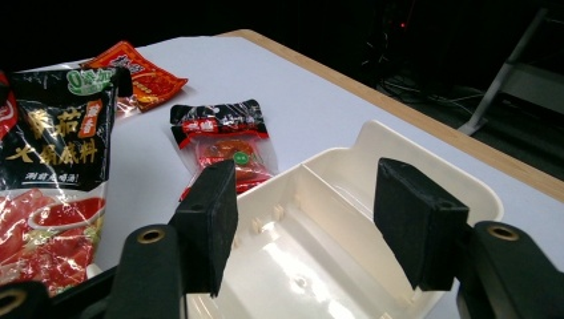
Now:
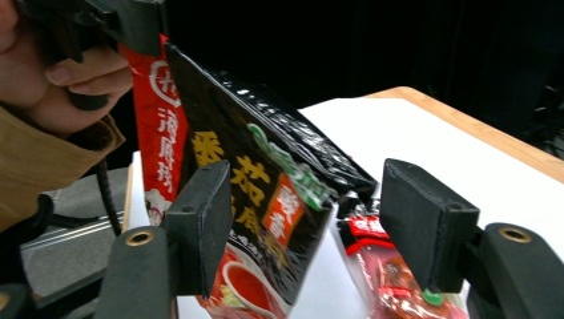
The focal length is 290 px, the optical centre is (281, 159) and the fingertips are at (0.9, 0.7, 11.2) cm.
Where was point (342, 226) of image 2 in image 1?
[176, 130]
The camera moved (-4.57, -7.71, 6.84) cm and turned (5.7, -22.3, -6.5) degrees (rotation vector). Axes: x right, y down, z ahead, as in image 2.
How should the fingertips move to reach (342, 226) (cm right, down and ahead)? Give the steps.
In image 1: (176, 130)
Lens distortion: small
Corrected for the turn = (176, 130) rotated by (-5.7, 22.3, 6.5) degrees = (295, 155)
Shift in y = 155 - 226 = -71 px
Pixels from centre = 155 - 159 = -4 px
Depth = (focal length * move down - pixels from centre * move ahead) / shift = (290 * (-7.71) - (-4) * 6.84) / (-71) = (-2235.9 - (-27.36)) / (-71) = -2208.54 / (-71) = 31.1 cm
Right of the camera = (x - centre x) * depth / focal length = (342 - 281) * 31.1 / 290 = 6.5 cm
Down from the camera = (y - centre y) * depth / focal length = (226 - 159) * 31.1 / 290 = 7.2 cm
From the fingertips = (right, down, depth) - fingertips = (6.5, 7.2, 31.1) - (0.9, 0.7, 11.2) = (5.6, 6.5, 19.9) cm
Would the fingertips close on that exact spot? no
